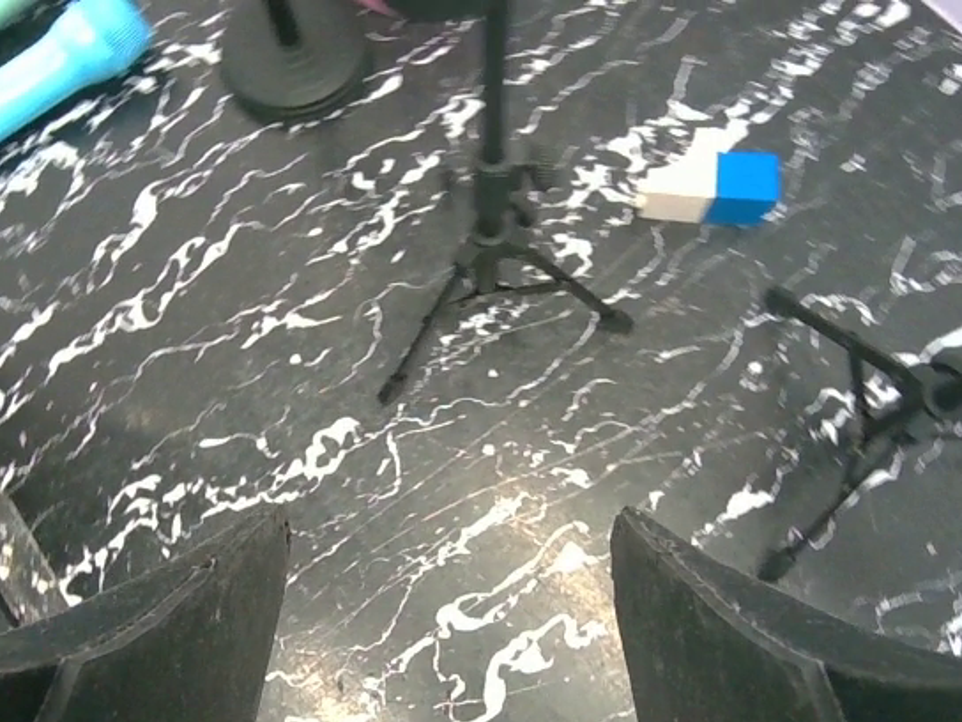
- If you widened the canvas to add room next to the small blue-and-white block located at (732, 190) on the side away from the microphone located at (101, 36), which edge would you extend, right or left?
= right
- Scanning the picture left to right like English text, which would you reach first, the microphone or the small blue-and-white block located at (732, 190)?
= the microphone
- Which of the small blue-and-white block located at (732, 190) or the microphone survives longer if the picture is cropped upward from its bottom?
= the microphone
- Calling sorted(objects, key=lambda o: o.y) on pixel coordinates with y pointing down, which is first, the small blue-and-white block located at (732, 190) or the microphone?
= the microphone
